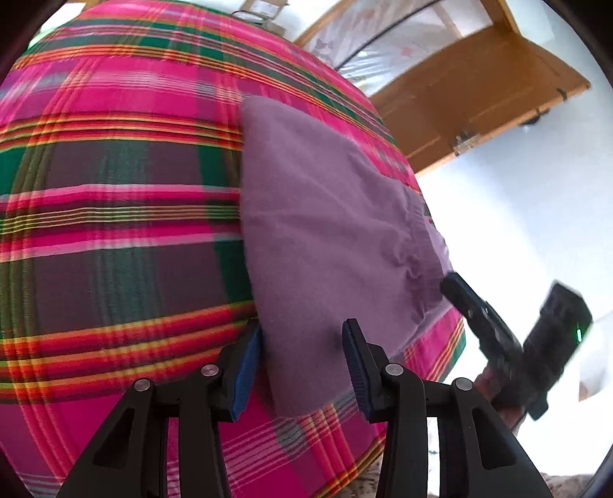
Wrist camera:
Input: Estimate the camera's range to the spot at pixel (411, 182).
A) 9.7 cm B) 21.0 cm C) 45.8 cm
Output: C
Input: Estimate the camera's range to the spot at pixel (264, 109).
A) 23.2 cm B) 13.8 cm
Output: B
Input: Estimate the camera's range to the spot at pixel (246, 163).
A) 6.1 cm B) 3.0 cm C) 12.4 cm
Output: C
Input: Estimate the camera's range to the spot at pixel (436, 141).
A) 396.5 cm B) 198.2 cm C) 99.1 cm
Output: C
Input: Estimate the camera's range to the spot at pixel (477, 282).
A) 64.6 cm B) 38.1 cm C) 109.4 cm
Output: C
